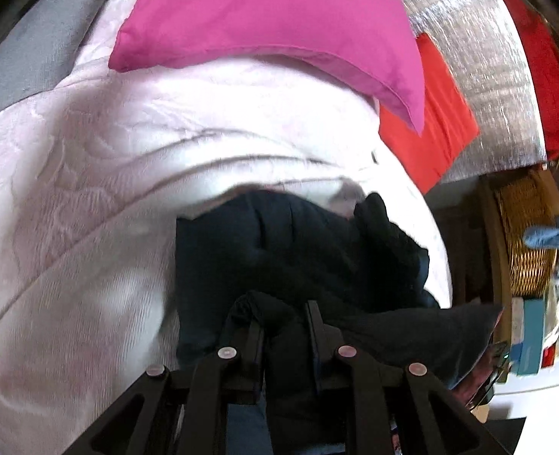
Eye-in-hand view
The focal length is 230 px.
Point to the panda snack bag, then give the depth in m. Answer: panda snack bag not found
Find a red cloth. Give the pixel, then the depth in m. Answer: x=438, y=116, 0.508 metres
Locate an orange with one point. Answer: not visible
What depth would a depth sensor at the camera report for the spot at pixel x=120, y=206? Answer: roughly 0.118 metres
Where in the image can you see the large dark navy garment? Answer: x=290, y=246
